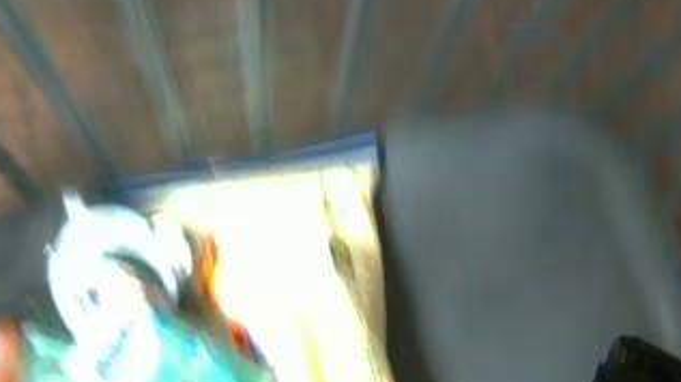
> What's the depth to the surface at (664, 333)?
approximately 346 millimeters
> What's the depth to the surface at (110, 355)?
approximately 277 millimeters
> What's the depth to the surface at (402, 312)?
approximately 339 millimeters
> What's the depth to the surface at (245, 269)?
approximately 300 millimeters
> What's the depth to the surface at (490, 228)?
approximately 357 millimeters
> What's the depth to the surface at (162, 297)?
approximately 287 millimeters
